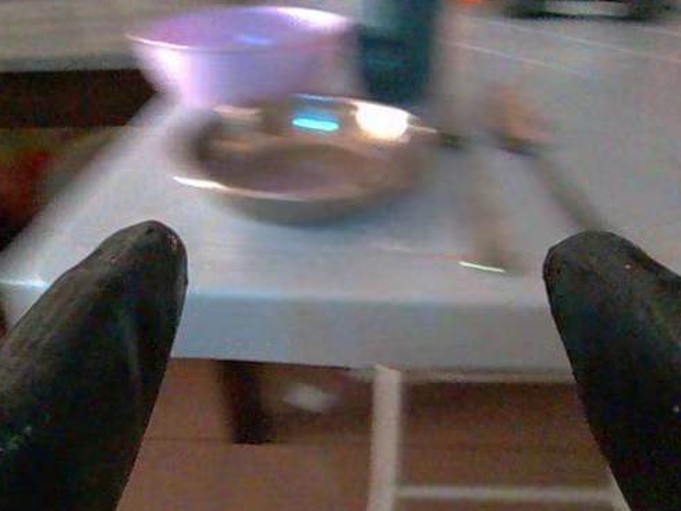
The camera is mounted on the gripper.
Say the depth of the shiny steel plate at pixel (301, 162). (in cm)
Around 33.1 centimeters.

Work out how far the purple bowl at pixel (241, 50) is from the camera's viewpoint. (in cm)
The depth is 34.7 centimeters.

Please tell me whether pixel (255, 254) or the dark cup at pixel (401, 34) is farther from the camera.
Farther: the dark cup at pixel (401, 34)

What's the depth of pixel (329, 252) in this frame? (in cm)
About 25.7 centimeters.

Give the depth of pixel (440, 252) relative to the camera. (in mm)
I'd estimate 257 millimeters.

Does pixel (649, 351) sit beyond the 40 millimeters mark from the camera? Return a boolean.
True

